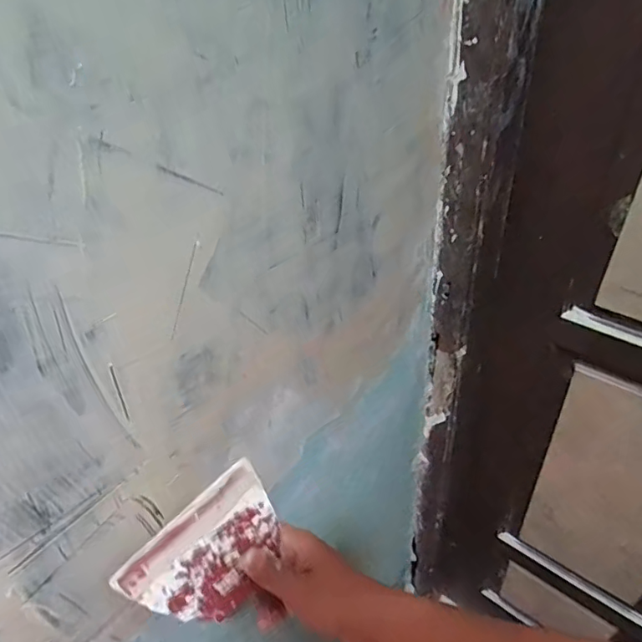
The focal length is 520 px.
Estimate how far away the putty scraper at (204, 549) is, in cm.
41.1
